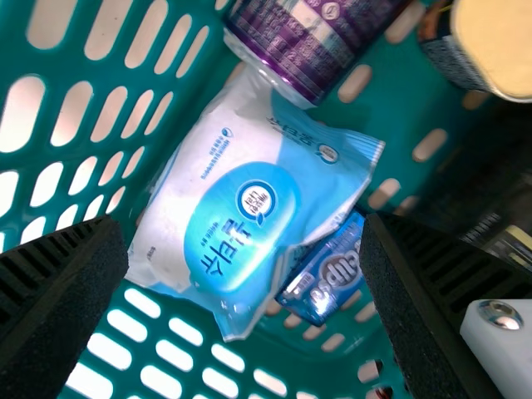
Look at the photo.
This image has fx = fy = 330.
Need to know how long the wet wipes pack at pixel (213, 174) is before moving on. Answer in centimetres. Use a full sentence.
Taking its longest dimension, the wet wipes pack at pixel (213, 174) measures about 12.0 cm.
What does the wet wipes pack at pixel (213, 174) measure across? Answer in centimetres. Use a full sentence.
For the wet wipes pack at pixel (213, 174), the width is 8.5 cm.
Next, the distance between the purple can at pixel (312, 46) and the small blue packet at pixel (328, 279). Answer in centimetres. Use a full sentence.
The purple can at pixel (312, 46) and the small blue packet at pixel (328, 279) sit about 13.0 cm from each other.
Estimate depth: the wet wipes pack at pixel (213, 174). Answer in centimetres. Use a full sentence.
The wet wipes pack at pixel (213, 174) is at a depth of 15.7 cm.
